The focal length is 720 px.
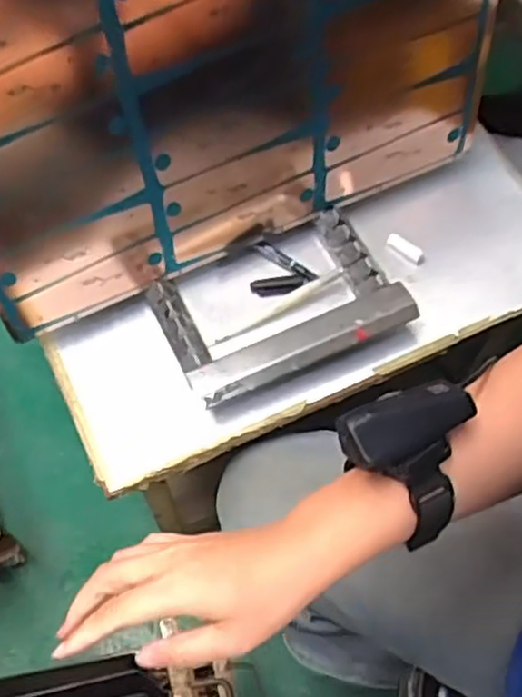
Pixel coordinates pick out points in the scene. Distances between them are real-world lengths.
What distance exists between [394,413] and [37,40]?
1.040ft

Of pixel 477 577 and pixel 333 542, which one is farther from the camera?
pixel 477 577

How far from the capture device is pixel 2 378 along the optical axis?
3.779 ft

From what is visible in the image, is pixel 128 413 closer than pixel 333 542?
No

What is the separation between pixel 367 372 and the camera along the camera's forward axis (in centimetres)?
62.5

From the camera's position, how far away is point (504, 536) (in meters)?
0.536

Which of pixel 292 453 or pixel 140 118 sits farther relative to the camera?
pixel 292 453

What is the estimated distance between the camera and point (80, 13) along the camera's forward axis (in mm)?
482

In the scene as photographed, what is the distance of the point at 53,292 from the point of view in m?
0.606

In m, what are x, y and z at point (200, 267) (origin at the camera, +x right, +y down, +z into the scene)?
(-0.056, -0.069, 0.664)

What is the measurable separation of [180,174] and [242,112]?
65 millimetres

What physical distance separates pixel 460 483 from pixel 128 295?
35.1 centimetres

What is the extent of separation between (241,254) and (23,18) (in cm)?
27.4

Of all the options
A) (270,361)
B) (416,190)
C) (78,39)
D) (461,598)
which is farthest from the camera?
(416,190)

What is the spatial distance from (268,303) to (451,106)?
225mm

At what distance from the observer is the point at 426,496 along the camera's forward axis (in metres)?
0.405

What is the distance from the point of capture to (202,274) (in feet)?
2.181

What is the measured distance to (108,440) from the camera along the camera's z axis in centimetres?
59.4

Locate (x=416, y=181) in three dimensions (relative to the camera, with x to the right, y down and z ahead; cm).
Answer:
(13.9, -14.7, 70.7)

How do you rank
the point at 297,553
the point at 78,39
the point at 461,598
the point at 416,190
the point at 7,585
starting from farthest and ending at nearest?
the point at 7,585 → the point at 416,190 → the point at 461,598 → the point at 78,39 → the point at 297,553

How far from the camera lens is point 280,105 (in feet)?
1.974

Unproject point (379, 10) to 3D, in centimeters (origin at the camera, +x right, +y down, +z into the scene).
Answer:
(8.4, -24.0, 58.2)

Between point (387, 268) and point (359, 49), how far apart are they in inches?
6.86
